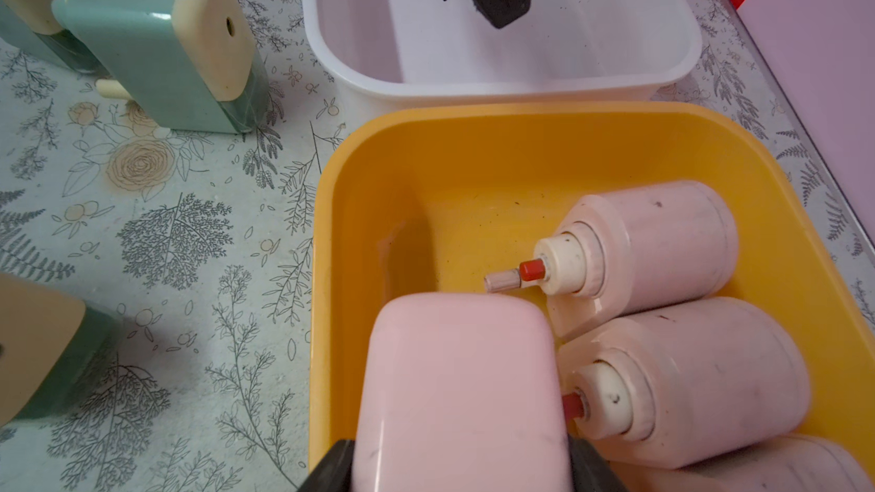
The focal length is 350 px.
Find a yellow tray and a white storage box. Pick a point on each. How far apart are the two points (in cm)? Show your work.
Yellow tray: pixel (444, 188), depth ≈ 22.1 cm
White storage box: pixel (607, 40), depth ≈ 29.5 cm
Gap in the image plane ≈ 18.8 cm
Depth gap = 29.5 − 22.1 = 7.4 cm
Total distance = √(gap in the image plane² + depth gap²) = √(18.8² + 7.4²) = 20.2 cm
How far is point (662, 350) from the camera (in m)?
0.129
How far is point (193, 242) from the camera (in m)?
0.213
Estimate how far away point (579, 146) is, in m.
0.212
